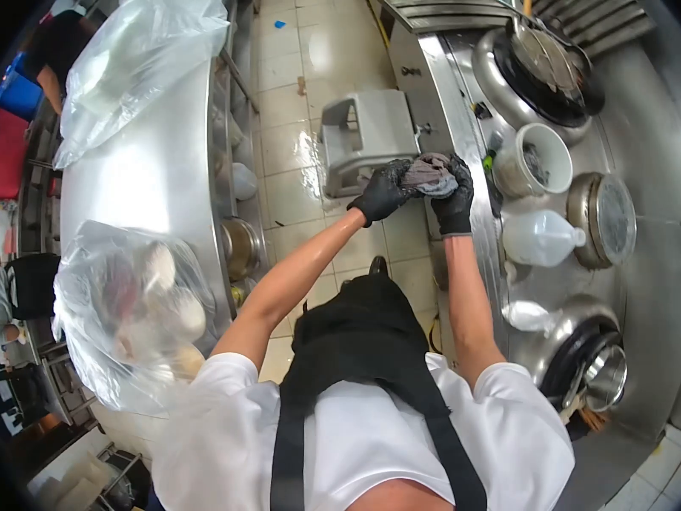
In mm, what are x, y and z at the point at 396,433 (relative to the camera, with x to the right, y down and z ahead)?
(48, 160, 191)

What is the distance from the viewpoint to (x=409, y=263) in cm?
139.2

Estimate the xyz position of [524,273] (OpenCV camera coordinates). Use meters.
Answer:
(0.592, 0.054, 0.694)

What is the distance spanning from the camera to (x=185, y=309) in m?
0.449

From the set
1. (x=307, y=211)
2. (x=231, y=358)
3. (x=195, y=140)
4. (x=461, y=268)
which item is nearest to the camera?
(x=231, y=358)

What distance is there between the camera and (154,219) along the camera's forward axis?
56.7cm

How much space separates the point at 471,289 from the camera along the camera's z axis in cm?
43.0

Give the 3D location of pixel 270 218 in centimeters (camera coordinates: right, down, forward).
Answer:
(-40.1, -21.1, 145.5)

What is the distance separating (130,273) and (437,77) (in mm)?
929

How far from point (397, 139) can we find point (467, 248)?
67.7cm

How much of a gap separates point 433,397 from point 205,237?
1.828 ft

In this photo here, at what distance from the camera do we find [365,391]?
0.260 meters

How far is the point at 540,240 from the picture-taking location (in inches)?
19.85

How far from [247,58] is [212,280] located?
1.577m

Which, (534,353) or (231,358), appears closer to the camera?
(231,358)

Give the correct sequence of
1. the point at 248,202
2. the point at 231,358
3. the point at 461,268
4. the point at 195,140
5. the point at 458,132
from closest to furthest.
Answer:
the point at 231,358 → the point at 461,268 → the point at 195,140 → the point at 458,132 → the point at 248,202

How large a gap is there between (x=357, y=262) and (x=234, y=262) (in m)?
0.740

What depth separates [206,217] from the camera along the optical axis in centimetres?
55.4

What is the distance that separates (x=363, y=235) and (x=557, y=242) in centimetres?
102.2

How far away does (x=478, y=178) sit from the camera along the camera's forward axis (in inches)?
24.89

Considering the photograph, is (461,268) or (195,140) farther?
(195,140)

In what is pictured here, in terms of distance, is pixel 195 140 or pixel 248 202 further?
pixel 248 202

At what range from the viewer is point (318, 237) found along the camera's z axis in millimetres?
404
